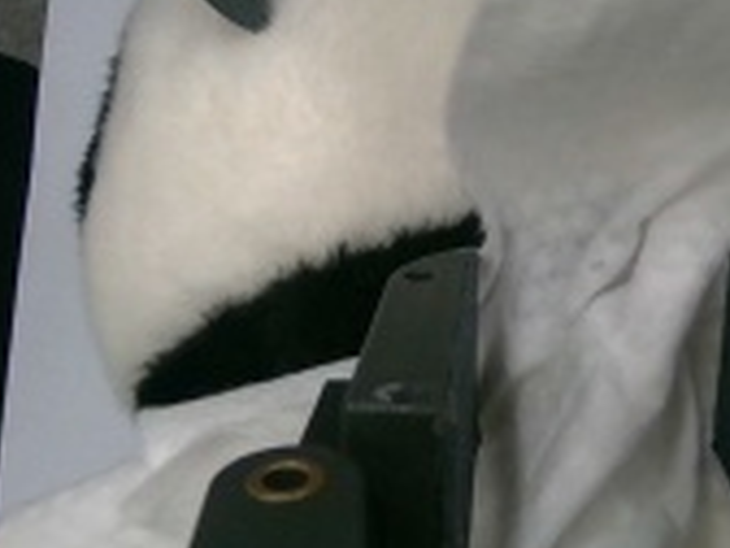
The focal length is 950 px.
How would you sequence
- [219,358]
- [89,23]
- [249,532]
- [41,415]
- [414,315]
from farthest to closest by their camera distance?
[89,23] → [41,415] → [219,358] → [414,315] → [249,532]

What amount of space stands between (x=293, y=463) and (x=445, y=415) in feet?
0.04

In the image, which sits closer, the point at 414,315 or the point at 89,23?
the point at 414,315

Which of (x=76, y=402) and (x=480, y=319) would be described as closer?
(x=480, y=319)

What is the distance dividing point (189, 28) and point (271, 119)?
0.067ft

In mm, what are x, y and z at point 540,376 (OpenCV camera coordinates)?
(19, 11, 100)

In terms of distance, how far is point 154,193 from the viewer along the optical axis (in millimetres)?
147

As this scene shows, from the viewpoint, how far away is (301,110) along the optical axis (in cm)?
13.9

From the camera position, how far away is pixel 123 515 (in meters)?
0.10

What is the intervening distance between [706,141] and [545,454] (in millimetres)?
37

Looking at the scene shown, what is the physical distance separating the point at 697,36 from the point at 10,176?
12.68 inches

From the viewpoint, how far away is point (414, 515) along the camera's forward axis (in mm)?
74

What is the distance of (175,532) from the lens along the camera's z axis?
0.10 metres

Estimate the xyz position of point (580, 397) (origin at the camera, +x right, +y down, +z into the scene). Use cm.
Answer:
(2.2, 1.3, 9.5)

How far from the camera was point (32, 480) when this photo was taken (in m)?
0.23

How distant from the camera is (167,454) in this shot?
0.11 meters

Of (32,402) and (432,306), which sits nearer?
(432,306)

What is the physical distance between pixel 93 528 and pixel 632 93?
70mm

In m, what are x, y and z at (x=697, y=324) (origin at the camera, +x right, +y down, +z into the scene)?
(0.037, 0.006, 0.100)

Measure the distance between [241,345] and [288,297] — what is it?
0.01 meters

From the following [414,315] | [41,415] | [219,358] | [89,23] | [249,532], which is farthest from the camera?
[89,23]

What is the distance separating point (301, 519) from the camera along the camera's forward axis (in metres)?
0.07

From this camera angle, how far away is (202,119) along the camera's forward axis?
0.473ft
